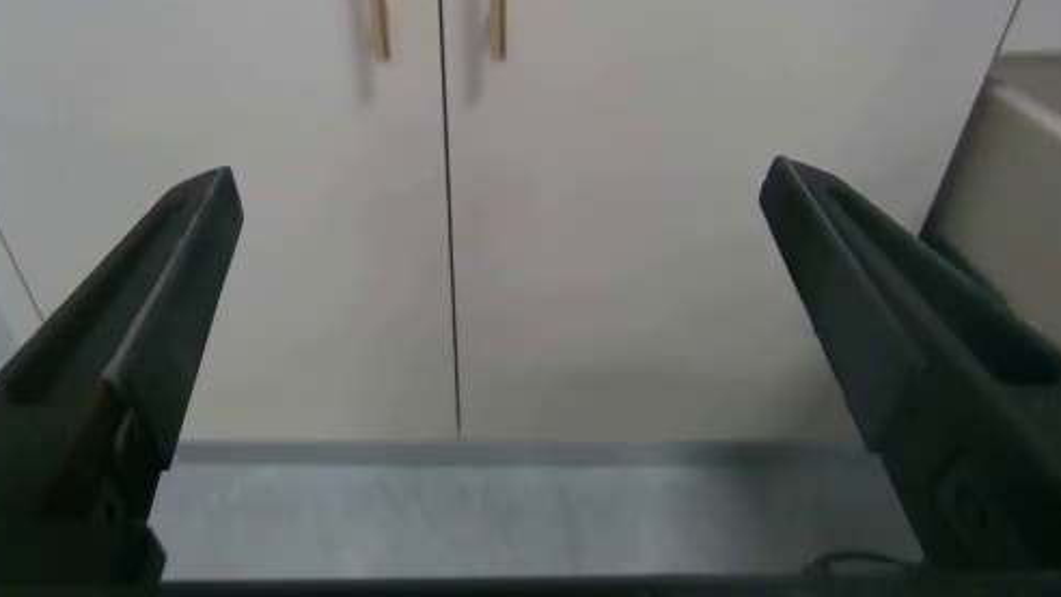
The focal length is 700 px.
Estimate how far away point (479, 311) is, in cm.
67.5
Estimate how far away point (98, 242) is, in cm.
63.2
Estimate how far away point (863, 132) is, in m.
0.559
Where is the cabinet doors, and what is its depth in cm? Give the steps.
Pixel: (628, 145)
Endpoints: (451, 126), (959, 132)
Size in the image = √((959 - 451)² + (132 - 126)²) = 508 px
True size ≈ 40.8 cm
Distance = focal length · true size / size in the image = 700 · 40.8 / 508 = 56.2 cm
